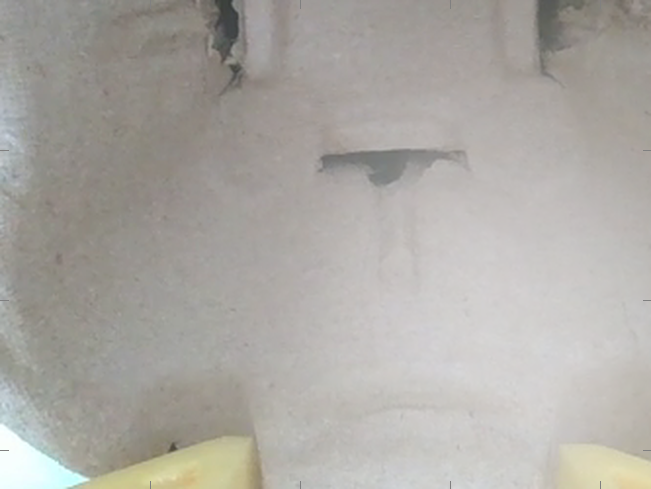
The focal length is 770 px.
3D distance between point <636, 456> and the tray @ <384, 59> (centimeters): 6.3
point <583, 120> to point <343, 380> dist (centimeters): 5.1
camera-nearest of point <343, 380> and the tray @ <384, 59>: point <343, 380>
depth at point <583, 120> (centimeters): 10.7
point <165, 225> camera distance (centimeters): 10.2
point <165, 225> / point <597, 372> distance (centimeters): 5.7
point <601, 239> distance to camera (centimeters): 9.9
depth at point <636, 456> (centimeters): 8.4
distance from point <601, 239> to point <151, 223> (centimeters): 5.9
